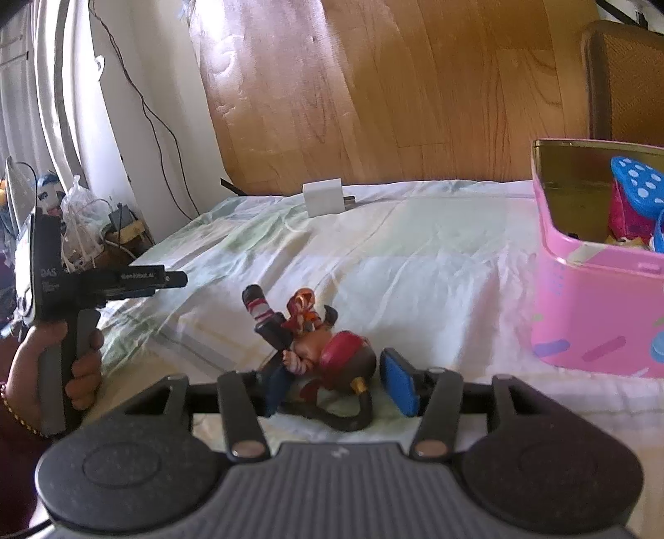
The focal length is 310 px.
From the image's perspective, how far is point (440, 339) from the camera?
0.549 ft

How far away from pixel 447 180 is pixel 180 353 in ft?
1.350

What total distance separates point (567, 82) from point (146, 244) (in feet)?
3.118

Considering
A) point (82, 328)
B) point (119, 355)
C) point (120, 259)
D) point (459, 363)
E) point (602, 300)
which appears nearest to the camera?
point (602, 300)

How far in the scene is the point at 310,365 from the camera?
0.429ft

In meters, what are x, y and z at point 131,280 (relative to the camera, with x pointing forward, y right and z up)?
(0.223, -0.180, 0.006)

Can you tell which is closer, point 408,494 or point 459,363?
point 408,494

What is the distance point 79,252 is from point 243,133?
1.759 feet

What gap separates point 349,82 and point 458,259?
13.80 inches

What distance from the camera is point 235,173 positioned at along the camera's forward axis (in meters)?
0.638

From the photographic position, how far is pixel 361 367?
0.132 meters

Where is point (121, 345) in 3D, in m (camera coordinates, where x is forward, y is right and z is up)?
(0.252, -0.221, -0.059)

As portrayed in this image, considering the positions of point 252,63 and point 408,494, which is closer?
point 408,494

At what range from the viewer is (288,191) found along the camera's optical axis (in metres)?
0.600

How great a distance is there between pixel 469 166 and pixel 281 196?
0.375 metres

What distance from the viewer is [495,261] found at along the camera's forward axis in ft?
0.717

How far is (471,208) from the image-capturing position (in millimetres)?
321

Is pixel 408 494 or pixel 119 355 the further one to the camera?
pixel 119 355

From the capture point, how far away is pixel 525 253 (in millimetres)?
217

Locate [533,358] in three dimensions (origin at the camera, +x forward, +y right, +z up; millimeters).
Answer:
(134, 100, -37)

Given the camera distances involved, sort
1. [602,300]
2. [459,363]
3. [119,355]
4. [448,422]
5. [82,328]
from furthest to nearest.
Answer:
[119,355] > [82,328] > [459,363] > [602,300] > [448,422]

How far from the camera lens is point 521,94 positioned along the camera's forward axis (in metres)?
0.309

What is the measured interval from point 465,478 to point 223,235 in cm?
51.6
